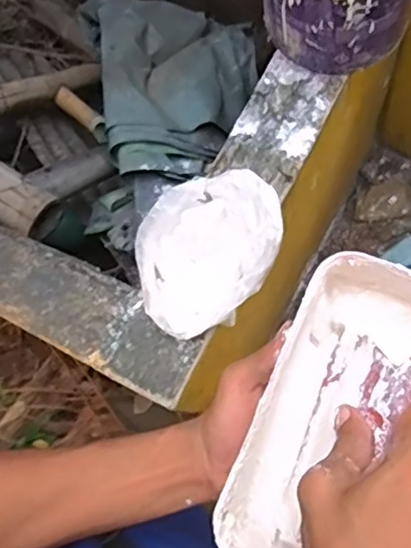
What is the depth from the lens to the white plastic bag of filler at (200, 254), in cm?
65.1
